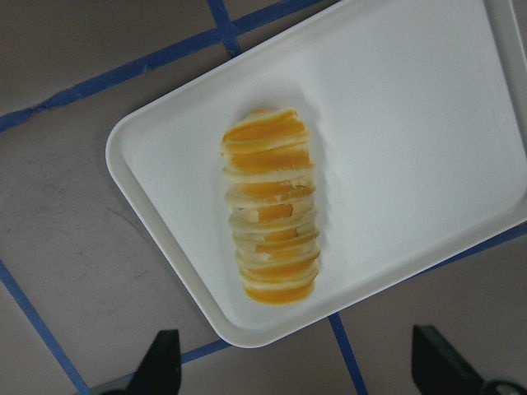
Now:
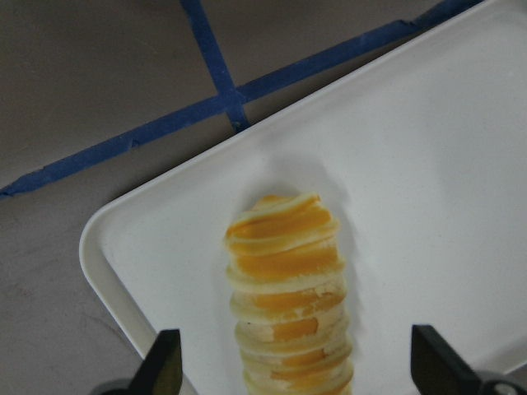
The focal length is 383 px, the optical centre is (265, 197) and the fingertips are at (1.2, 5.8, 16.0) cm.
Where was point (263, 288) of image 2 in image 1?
[251, 179]
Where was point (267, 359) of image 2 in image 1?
[253, 237]
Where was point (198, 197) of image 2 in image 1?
[200, 112]
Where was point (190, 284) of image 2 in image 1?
[193, 184]
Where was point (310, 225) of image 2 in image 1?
[288, 132]
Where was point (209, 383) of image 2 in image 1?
[208, 266]
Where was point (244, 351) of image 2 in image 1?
[235, 233]
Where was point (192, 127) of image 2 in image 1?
[195, 54]
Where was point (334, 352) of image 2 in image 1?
[305, 233]
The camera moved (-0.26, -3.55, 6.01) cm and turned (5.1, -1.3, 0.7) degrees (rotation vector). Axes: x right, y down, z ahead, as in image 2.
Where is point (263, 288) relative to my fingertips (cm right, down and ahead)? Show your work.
In image 1: (251, 179)
Lens distortion: small
Corrected for the turn = (251, 179) rotated by (-5.1, 1.3, -0.7) degrees = (260, 213)
Shift in y = 213 - 288 = -75 px
Pixels from centre = 213 - 197 = 16 px
Depth = (focal length * move down - pixels from centre * move ahead) / shift = (383 * (-3.55) - 16 * 6.01) / (-75) = (-1359.65 - 96.16) / (-75) = -1455.81 / (-75) = 19.4 cm
Right of the camera = (x - centre x) * depth / focal length = (263 - 265) * 19.4 / 383 = -0.1 cm
Down from the camera = (y - centre y) * depth / focal length = (288 - 197) * 19.4 / 383 = 4.6 cm
Offset = (right, down, depth) - fingertips = (-0.1, 4.6, 19.4) - (1.2, 5.8, 16.0) = (-1.3, -1.2, 3.4) cm
Between the fingers? no
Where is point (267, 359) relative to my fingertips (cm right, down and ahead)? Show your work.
In image 1: (253, 237)
Lens distortion: small
Corrected for the turn = (253, 237) rotated by (-5.1, 1.3, -0.7) degrees = (262, 272)
Shift in y = 272 - 359 = -87 px
Pixels from centre = 272 - 197 = 75 px
Depth = (focal length * move down - pixels from centre * move ahead) / shift = (383 * (-3.55) - 75 * 6.01) / (-87) = (-1359.65 - 450.75) / (-87) = -1810.4 / (-87) = 20.8 cm
Right of the camera = (x - centre x) * depth / focal length = (267 - 265) * 20.8 / 383 = 0.1 cm
Down from the camera = (y - centre y) * depth / focal length = (359 - 197) * 20.8 / 383 = 8.8 cm
Offset = (right, down, depth) - fingertips = (0.1, 8.8, 20.8) - (1.2, 5.8, 16.0) = (-1.1, 3.0, 4.8) cm
Between the fingers? no
